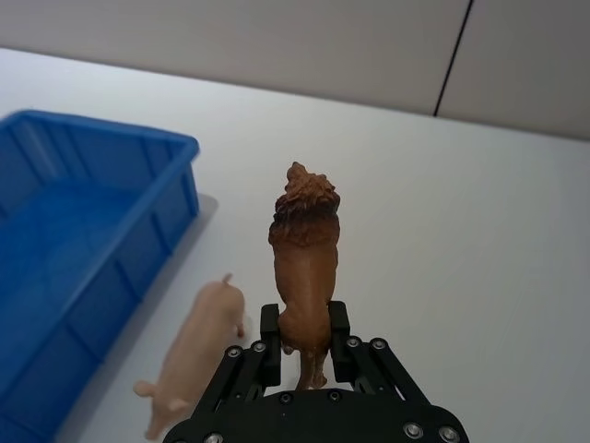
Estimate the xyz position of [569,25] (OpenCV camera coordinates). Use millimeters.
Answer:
(279, -198, 364)

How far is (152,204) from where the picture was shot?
0.805 ft

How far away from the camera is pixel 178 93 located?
49.5 cm

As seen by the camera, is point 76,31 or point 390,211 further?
point 76,31

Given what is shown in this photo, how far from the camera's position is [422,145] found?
0.418 meters

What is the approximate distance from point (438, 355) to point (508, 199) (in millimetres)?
196

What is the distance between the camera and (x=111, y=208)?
1.098 ft

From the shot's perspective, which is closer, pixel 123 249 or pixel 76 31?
pixel 123 249

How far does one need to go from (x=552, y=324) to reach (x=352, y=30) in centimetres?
36.5

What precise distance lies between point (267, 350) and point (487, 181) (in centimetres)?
32.7

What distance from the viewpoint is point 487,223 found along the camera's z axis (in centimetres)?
33.6

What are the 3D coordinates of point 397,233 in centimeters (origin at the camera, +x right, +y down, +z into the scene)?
(9.4, 1.0, 32.6)

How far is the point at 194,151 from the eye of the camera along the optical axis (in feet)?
0.940

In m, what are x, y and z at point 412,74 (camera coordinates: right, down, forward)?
(0.147, -0.182, 0.444)

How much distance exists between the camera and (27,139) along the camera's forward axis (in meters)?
0.324

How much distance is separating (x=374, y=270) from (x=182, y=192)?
0.170 metres

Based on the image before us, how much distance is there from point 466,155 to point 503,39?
12.9cm

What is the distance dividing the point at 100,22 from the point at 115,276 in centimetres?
46.0

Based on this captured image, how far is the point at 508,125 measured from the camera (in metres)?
0.450

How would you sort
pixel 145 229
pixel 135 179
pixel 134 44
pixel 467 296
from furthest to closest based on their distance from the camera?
1. pixel 134 44
2. pixel 135 179
3. pixel 467 296
4. pixel 145 229

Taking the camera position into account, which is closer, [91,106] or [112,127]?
[112,127]

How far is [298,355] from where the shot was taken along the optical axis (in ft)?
0.806

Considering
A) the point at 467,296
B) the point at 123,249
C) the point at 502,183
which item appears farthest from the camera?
the point at 502,183
